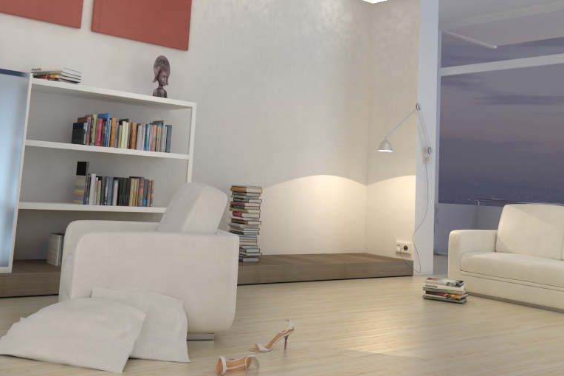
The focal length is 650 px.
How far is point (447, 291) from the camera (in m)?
5.603
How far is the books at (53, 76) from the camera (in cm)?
527.7
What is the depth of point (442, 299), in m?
5.598
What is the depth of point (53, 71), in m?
5.263
